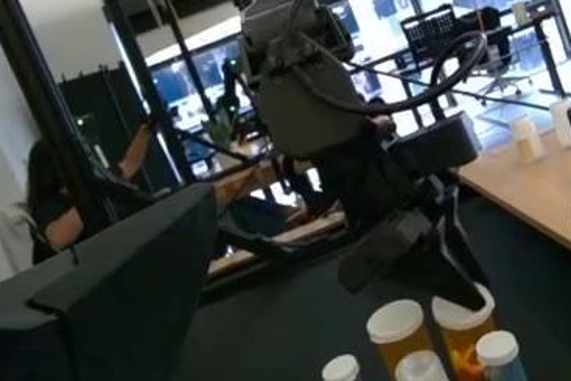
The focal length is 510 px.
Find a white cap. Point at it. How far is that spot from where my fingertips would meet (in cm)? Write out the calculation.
Where the fingertips would meet: pixel (411, 213), depth ≈ 10.9 cm
White cap: pixel (498, 344), depth ≈ 32.2 cm
Forward = object depth − fingertip depth = 32.2 − 10.9 = 21.3 cm
Right of the fingertips ≈ 7.6 cm
Down from the fingertips ≈ 12.0 cm
Total distance = √(forward² + right² + down²) = √(21.3² + 7.6² + 12.0²) = 25.6 cm
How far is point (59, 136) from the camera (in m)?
0.68
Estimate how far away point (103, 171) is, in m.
0.71
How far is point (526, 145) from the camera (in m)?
0.70
